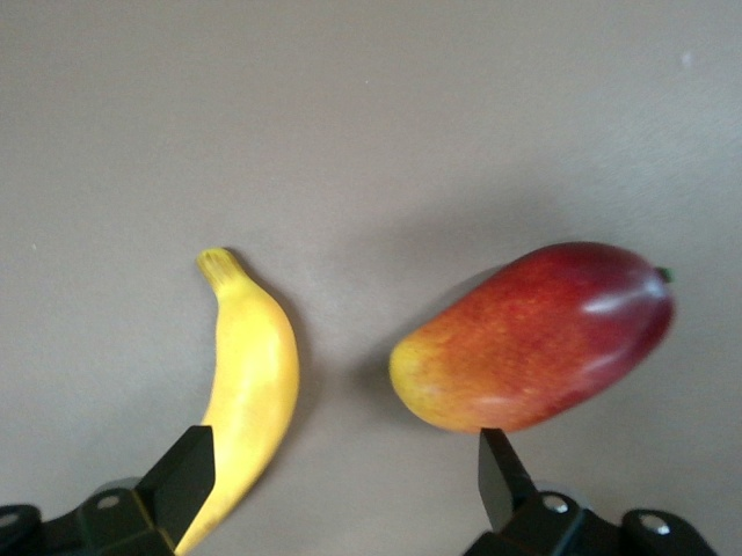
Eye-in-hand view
Question: is the red-yellow oval fruit at 573,313 too wide for a gripper opening of 40 mm?
Answer: yes

Question: Could you check if the banana is to the left or right of the red-yellow oval fruit at 573,313 in this image?
Answer: left

